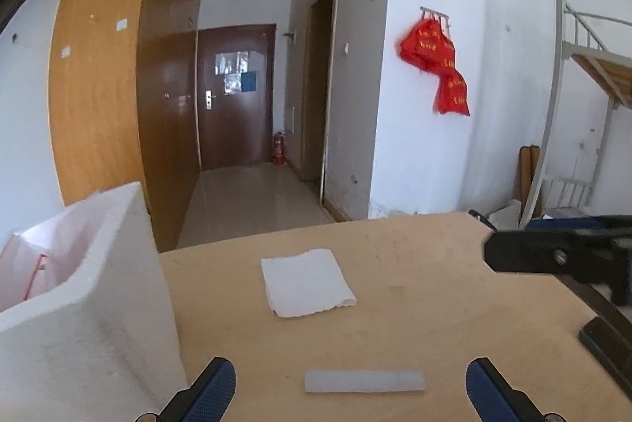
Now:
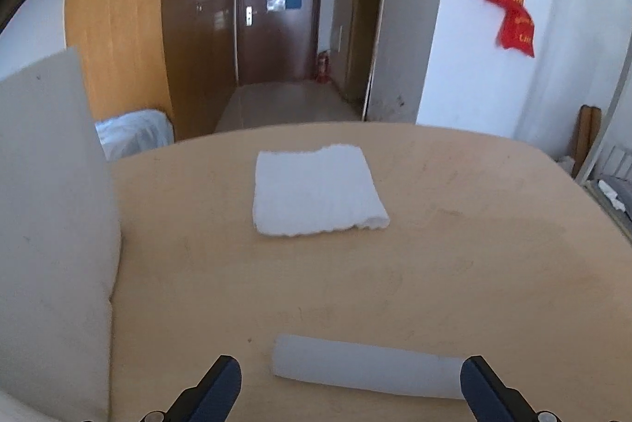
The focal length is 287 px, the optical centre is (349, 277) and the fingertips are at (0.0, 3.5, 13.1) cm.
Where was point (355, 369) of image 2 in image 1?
[350, 382]
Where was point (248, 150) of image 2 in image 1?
[250, 255]
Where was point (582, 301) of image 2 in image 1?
[498, 327]
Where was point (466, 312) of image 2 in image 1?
[412, 346]
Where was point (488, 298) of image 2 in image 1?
[426, 336]
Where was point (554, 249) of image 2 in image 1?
[474, 298]
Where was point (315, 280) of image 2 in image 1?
[319, 341]
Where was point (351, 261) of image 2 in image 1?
[337, 328]
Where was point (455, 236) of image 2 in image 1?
[400, 303]
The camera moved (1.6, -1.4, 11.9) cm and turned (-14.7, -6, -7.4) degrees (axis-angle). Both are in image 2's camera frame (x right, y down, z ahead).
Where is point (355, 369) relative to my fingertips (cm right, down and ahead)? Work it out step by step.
Same point in image 1: (350, 382)
Lens distortion: too large to triangulate
Depth by eye ≈ 13.0 cm
Right of the camera = (x − centre x) × depth / focal length = (355 − 349) × 13.0 / 287 = 0.3 cm
Down from the camera = (y − centre y) × depth / focal length = (369 − 277) × 13.0 / 287 = 4.2 cm
Offset = (right, down, depth) − fingertips = (0.3, 4.2, 13.0) − (0.0, 3.5, 13.1) = (0.3, 0.7, -0.1) cm
Between the fingers? yes
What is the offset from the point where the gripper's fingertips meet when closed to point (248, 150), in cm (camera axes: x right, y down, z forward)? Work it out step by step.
Same point in image 1: (250, 255)
Lens distortion: too large to triangulate
Depth by eye ≈ 26.1 cm
Right of the camera ≈ -10.5 cm
Down from the camera ≈ -13.1 cm
Offset = (right, down, depth) − fingertips = (-10.5, -13.1, 26.1) − (0.0, 3.5, 13.1) = (-10.5, -16.6, 13.0) cm
Between the fingers? no
